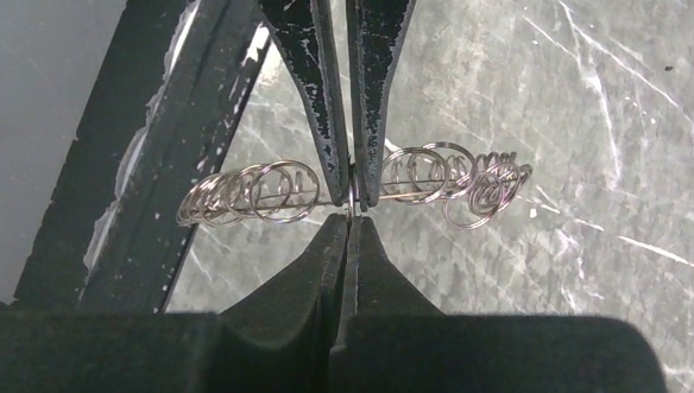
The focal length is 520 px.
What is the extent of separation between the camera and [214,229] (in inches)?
17.12

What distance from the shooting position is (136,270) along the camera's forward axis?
436 millimetres

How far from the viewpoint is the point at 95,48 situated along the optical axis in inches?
16.66

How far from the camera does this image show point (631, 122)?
42.0 cm

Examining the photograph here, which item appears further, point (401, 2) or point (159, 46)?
point (159, 46)

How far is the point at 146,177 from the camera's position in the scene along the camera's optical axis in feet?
1.411

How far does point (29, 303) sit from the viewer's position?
1.436ft

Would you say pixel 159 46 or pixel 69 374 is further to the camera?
pixel 159 46

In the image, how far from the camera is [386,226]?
43.1 centimetres

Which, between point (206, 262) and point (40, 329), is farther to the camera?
point (206, 262)

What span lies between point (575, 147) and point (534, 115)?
44mm

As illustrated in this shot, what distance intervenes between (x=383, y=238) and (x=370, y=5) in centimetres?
33.8

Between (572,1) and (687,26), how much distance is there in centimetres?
10.1

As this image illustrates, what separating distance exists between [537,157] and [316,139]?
338 millimetres

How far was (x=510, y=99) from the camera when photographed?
0.421m

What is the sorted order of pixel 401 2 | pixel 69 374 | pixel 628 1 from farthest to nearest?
pixel 628 1
pixel 401 2
pixel 69 374

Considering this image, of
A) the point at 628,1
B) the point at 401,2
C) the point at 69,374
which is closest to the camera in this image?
the point at 69,374

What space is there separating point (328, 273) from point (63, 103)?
41.1cm

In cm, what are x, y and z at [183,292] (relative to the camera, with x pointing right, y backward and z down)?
(-13.5, -43.9, 7.9)

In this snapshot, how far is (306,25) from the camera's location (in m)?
0.106

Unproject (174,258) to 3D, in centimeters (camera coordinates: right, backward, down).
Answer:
(-14.2, -43.6, 5.0)

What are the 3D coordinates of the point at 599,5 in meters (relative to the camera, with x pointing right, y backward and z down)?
(0.213, -0.414, -0.161)

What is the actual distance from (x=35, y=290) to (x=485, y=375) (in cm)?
48.8
